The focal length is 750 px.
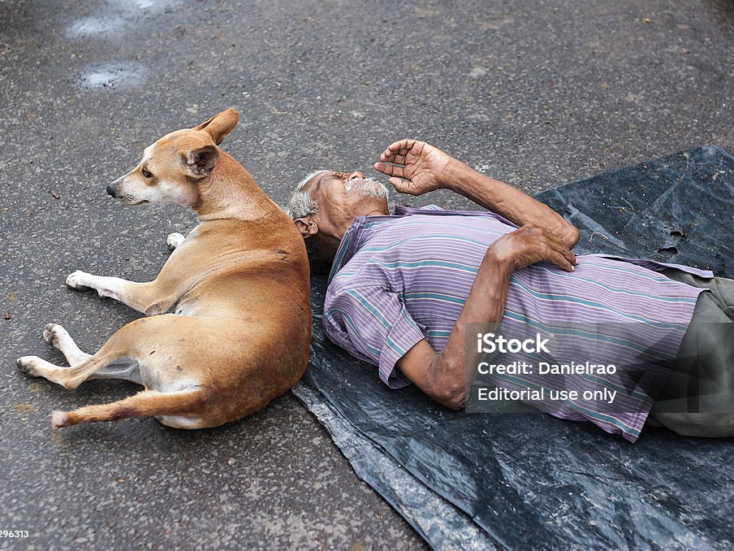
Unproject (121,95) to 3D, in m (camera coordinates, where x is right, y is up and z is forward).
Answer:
(-1.68, 1.23, 5.16)

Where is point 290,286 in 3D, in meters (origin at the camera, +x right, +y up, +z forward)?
(-0.32, -0.05, 3.10)

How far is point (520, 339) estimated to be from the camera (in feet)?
9.59

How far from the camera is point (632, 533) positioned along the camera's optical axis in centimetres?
254

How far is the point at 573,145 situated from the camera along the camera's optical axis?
4.90 metres

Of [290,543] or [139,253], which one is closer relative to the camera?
[290,543]

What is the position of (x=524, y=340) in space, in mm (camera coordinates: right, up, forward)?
(616, -253, 2924)

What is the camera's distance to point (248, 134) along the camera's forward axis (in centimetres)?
487

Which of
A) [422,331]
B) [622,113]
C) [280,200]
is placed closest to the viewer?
[422,331]

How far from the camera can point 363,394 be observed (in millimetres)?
3069

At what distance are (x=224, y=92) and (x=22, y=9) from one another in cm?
219

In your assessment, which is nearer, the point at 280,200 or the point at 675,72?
the point at 280,200

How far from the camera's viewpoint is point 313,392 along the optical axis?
3.08m

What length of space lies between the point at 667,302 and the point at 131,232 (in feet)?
8.77

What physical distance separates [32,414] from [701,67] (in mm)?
5304

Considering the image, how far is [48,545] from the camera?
245cm

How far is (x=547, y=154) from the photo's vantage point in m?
4.81

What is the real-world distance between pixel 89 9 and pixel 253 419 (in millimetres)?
4645

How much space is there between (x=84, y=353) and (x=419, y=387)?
1392 mm

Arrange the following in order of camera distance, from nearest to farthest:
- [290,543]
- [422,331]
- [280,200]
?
[290,543] < [422,331] < [280,200]

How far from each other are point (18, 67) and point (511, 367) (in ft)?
14.2

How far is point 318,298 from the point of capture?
3.61m

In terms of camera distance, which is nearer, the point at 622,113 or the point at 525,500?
the point at 525,500
